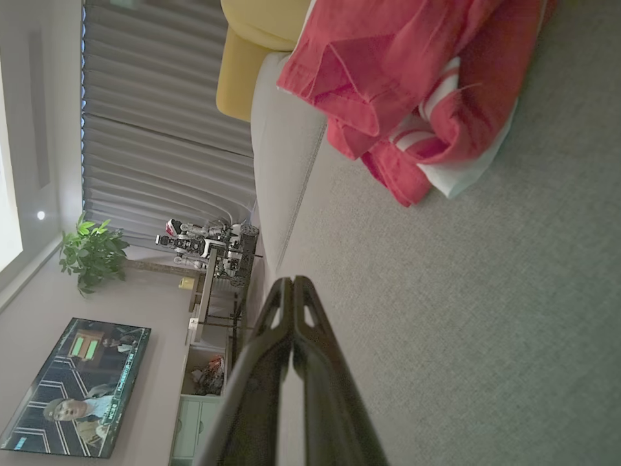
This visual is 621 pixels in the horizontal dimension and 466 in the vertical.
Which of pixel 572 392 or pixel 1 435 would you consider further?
pixel 1 435

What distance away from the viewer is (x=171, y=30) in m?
3.23

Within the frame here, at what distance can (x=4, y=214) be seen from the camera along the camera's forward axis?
2760 millimetres

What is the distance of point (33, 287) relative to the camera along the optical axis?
10.014 feet

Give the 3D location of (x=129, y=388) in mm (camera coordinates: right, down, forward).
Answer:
(-1500, 1286, 2437)

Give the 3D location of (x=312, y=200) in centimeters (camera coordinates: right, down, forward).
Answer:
(0.2, -4.1, 42.5)

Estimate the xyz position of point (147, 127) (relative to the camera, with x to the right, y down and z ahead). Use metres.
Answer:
(-1.854, -1.201, 3.594)

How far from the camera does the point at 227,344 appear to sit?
2.80m

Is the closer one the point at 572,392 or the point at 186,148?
the point at 572,392

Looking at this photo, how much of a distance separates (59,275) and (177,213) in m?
1.51

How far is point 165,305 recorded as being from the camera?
3369 mm

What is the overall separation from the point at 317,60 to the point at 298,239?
0.896 feet

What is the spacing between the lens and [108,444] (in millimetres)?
2053

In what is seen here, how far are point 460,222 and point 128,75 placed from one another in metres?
4.08

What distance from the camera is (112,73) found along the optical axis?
10.818ft

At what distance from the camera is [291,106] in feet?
2.81

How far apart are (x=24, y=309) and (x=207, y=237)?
188.6 cm

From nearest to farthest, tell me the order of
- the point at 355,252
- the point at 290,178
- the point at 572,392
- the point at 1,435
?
the point at 572,392
the point at 355,252
the point at 290,178
the point at 1,435

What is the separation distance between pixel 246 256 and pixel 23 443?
221.3cm

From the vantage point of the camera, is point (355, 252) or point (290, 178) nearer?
point (355, 252)

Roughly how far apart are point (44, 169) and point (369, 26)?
4361 millimetres

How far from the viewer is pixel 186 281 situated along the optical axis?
338.4cm

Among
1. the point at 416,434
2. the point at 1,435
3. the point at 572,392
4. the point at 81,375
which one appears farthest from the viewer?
the point at 81,375
